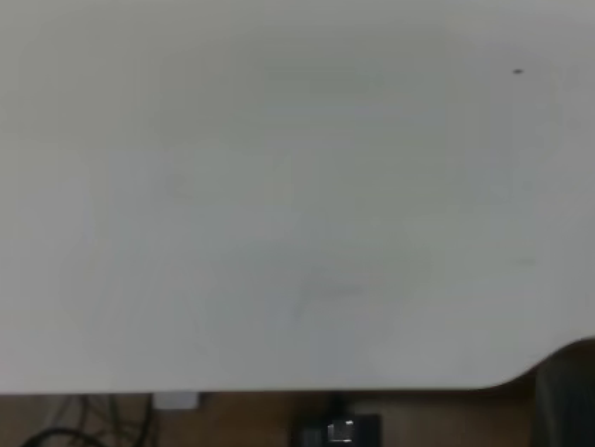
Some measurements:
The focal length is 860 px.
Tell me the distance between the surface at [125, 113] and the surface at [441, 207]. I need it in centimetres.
Roughly 16.4 centimetres
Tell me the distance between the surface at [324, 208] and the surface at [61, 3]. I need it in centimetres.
Roughly 16.8 centimetres
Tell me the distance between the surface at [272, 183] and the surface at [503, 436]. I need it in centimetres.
Roughly 79.0 centimetres
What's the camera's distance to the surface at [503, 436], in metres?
Roughly 1.107 metres
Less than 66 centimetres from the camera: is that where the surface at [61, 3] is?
Yes
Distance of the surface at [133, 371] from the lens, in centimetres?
Roughly 41.4 centimetres
